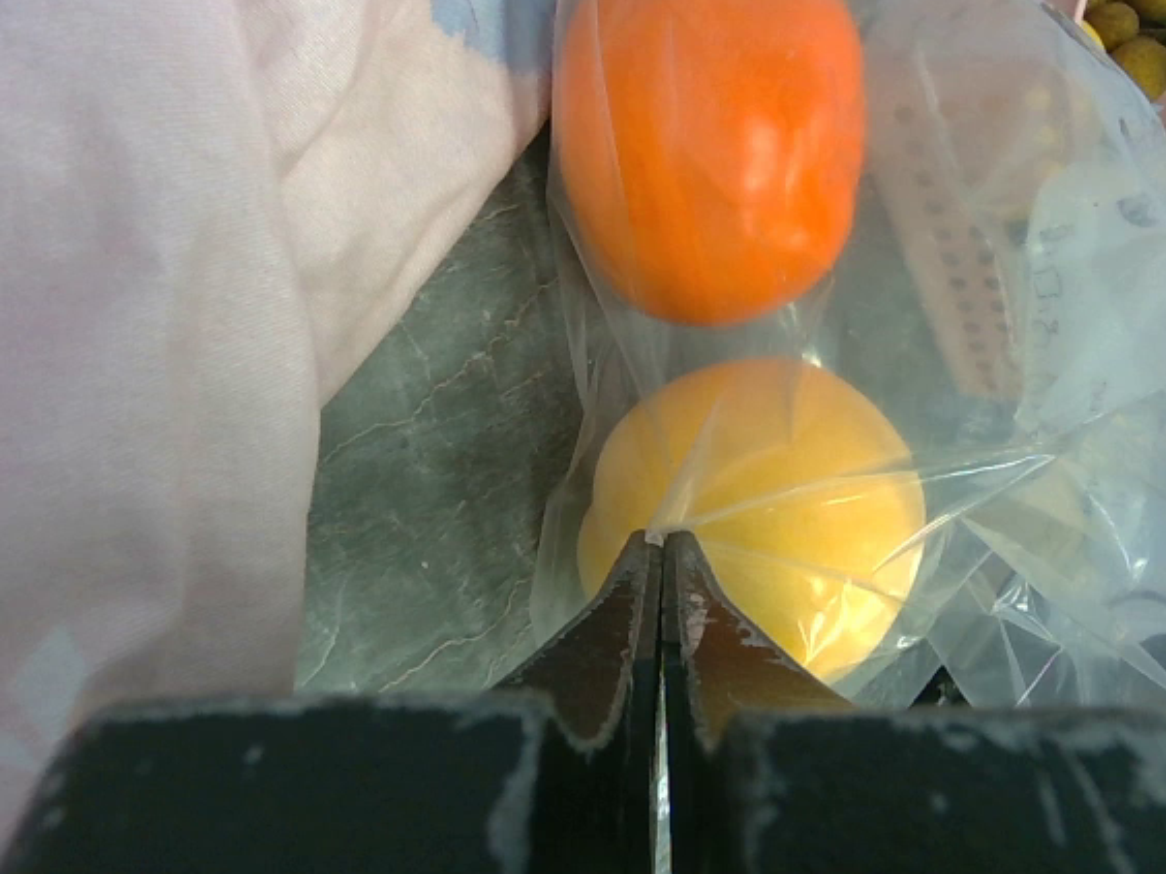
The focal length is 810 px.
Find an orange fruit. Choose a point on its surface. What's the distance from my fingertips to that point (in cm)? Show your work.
Where the fingertips would meet: pixel (661, 544), depth ≈ 14.9 cm
Orange fruit: pixel (765, 457), depth ≈ 15.8 cm
Forward = object depth - fingertip depth = 15.8 - 14.9 = 0.9 cm
Right of the fingertips ≈ 2.0 cm
Down from the fingertips ≈ -1.6 cm
Distance = √(forward² + right² + down²) = √(0.9² + 2.0² + (-1.6)²) = 2.7 cm
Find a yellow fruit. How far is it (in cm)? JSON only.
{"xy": [1150, 65], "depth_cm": 32.8}
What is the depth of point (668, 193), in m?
0.159
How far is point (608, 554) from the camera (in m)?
0.164
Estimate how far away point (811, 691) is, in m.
0.079
